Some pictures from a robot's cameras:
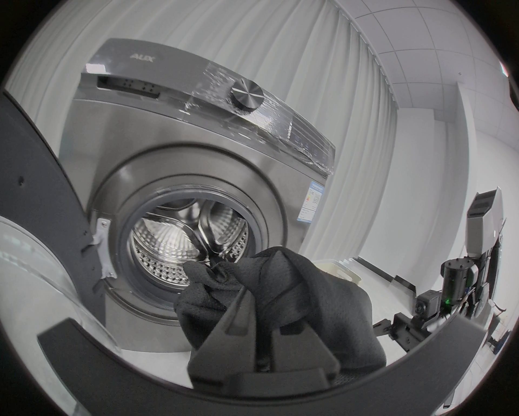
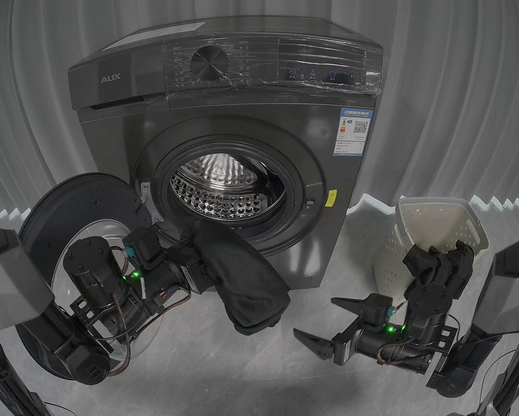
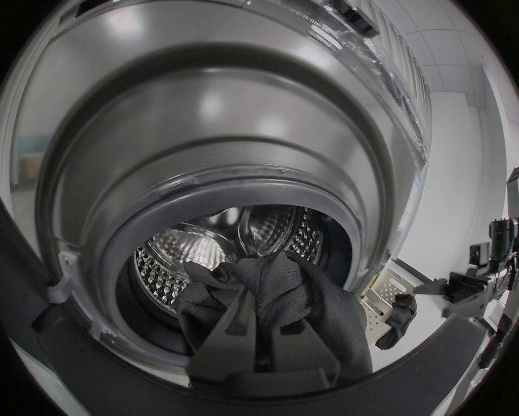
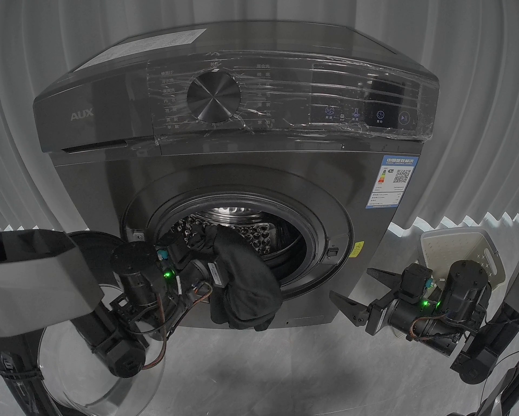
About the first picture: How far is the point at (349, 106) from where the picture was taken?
0.898 meters
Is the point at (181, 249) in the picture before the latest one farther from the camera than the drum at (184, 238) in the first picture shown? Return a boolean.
False
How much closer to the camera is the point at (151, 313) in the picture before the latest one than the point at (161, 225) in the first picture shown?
0.333 meters
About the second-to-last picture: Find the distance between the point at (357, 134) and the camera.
0.102 meters
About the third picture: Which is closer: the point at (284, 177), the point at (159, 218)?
The point at (159, 218)
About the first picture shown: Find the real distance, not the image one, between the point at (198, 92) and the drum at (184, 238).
0.519 meters
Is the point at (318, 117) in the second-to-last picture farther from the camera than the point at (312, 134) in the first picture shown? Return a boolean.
False
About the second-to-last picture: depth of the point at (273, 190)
0.093 meters
